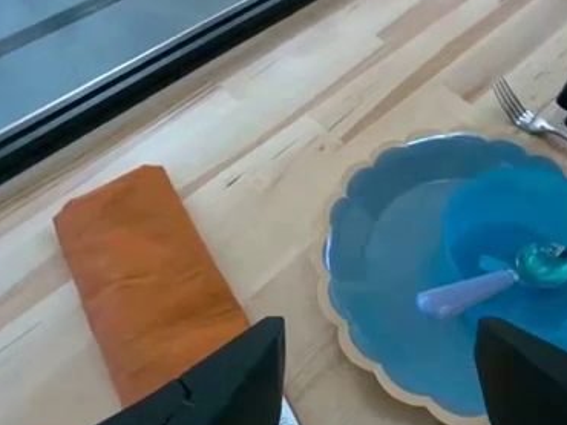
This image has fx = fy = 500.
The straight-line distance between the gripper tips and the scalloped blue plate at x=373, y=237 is 234 mm.
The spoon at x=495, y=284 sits 321 mm from the camera.
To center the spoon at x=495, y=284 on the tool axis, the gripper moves 86 mm right and 71 mm down.
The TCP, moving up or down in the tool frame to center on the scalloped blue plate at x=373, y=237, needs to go 48 mm down.
